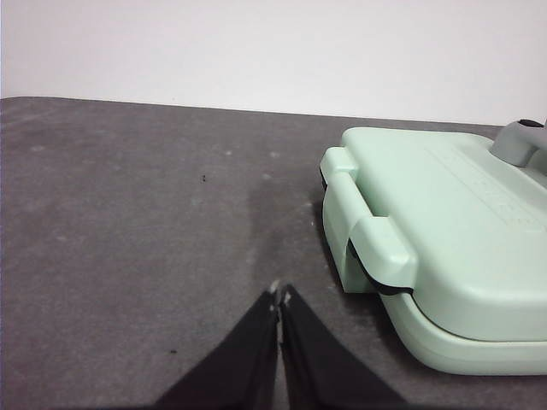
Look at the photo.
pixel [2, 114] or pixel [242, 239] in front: Pixel [242, 239].
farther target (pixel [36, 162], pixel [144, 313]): Pixel [36, 162].
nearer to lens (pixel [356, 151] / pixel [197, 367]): Pixel [197, 367].
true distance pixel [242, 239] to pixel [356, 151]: 133 millimetres.
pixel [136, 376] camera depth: 233 millimetres.
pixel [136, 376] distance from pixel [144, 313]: 49 millimetres.
